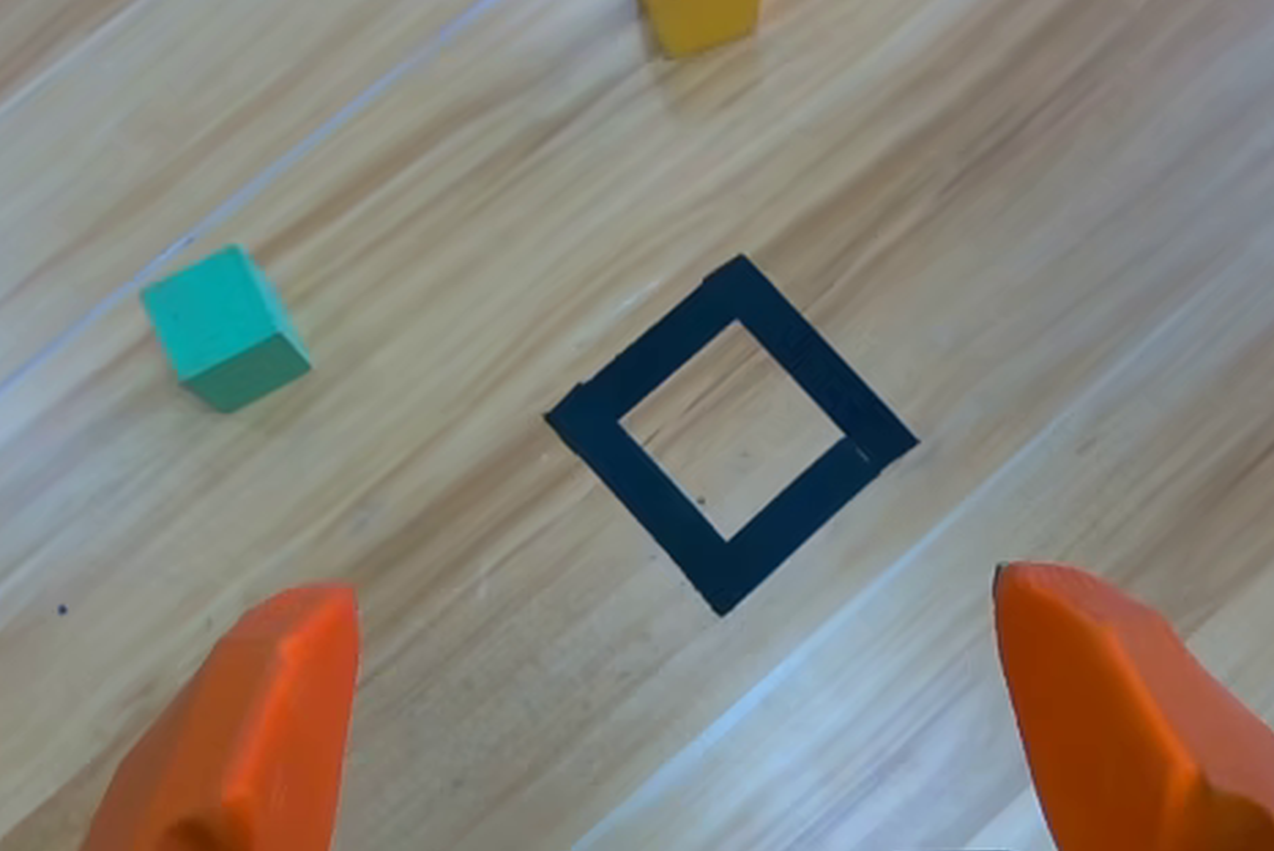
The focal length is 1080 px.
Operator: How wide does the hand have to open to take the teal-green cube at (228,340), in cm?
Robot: approximately 4.4cm
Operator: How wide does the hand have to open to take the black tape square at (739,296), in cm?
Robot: approximately 10.0cm
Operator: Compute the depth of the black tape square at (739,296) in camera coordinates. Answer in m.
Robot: approximately 0.421m
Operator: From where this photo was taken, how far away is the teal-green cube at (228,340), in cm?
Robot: approximately 38.3cm
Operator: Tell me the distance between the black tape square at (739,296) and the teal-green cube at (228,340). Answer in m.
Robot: approximately 0.192m
